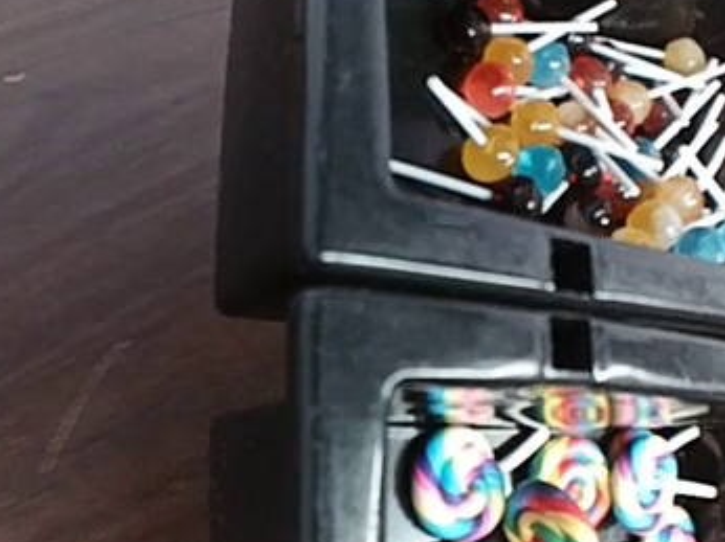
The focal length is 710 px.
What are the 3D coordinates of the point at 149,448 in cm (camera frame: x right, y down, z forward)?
(-7.5, 6.2, 23.4)

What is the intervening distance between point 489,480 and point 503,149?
8.1 cm

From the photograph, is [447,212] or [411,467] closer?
[447,212]

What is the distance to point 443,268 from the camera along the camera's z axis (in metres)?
0.074

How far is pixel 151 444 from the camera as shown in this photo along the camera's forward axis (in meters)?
0.235

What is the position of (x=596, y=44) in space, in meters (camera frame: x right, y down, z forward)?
(0.069, -0.069, 0.197)

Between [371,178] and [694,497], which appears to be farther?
[694,497]

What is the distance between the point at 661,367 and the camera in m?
0.088

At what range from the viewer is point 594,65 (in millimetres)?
195

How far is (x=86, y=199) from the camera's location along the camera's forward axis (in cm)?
25.8

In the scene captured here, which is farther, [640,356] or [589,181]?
[589,181]

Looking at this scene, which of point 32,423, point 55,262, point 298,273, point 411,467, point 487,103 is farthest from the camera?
point 55,262

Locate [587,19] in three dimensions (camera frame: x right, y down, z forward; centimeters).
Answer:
(6.6, -7.5, 19.4)

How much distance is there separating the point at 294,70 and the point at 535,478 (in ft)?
0.404

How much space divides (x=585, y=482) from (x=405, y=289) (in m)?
0.117

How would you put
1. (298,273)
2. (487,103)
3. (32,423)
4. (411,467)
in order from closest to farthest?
(298,273)
(411,467)
(487,103)
(32,423)

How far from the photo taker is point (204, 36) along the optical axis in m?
0.299

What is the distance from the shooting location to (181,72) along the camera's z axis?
0.948 feet

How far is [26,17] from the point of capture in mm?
276

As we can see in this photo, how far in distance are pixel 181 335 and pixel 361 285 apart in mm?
191

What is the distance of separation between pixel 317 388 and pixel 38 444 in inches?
7.61

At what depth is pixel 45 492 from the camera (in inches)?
8.55

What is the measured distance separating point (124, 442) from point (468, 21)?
0.578ft
